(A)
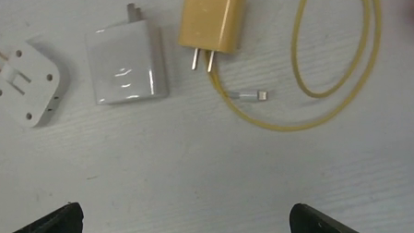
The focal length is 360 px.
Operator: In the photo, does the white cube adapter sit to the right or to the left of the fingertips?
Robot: Left
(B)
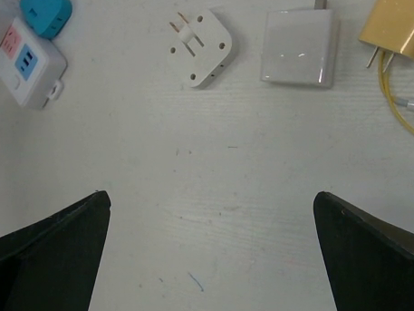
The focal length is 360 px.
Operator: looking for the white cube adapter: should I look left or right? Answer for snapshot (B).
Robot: Right
